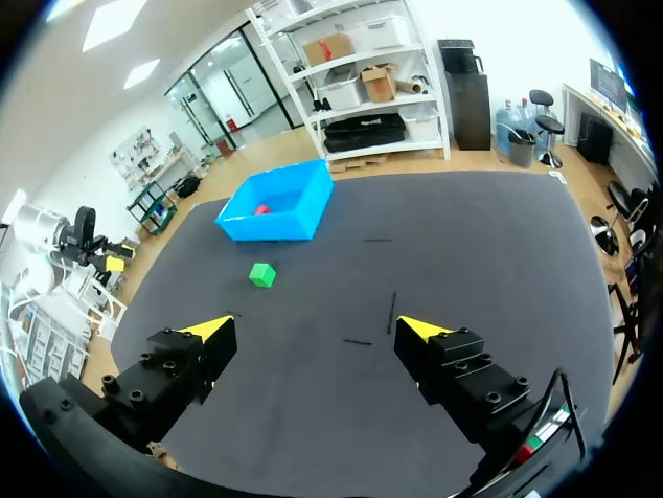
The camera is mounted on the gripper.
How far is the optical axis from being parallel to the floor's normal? about 44°
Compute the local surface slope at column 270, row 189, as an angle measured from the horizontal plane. about 83°
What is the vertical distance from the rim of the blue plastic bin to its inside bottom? about 7cm
